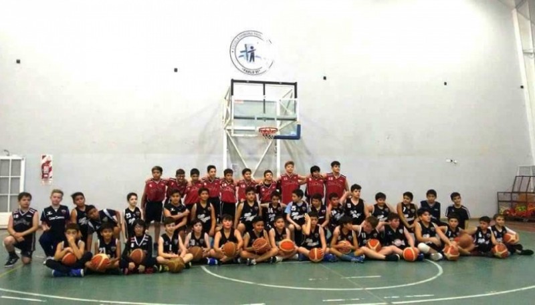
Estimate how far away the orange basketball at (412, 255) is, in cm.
605.9
